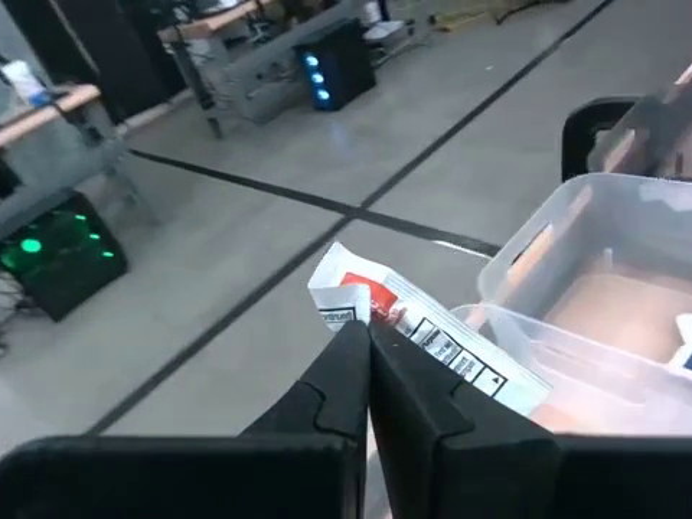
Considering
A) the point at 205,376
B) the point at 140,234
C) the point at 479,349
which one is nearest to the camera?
the point at 479,349

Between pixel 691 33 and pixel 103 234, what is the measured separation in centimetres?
318.4

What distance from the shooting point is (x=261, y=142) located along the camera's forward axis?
3244mm

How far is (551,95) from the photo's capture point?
242.5 centimetres

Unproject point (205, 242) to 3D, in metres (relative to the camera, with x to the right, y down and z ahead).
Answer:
(-0.719, -0.084, 2.350)

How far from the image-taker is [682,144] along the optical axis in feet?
1.428

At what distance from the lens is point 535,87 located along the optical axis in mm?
2580

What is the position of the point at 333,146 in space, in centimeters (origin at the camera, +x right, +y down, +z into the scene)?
(-7.8, -67.7, 280.4)

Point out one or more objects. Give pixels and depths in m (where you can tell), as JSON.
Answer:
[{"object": "bin", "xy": [610, 312], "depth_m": 0.323}, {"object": "packet", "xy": [415, 335]}]

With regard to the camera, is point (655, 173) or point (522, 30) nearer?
point (655, 173)

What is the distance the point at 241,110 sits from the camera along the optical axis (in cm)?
329.1

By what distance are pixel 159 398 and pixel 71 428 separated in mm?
351

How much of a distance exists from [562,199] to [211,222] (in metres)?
2.369

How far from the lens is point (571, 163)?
1.659 feet

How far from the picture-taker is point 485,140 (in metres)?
2.278

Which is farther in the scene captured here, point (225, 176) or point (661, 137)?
point (225, 176)

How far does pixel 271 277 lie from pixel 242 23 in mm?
2054

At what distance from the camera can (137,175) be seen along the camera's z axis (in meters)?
3.499
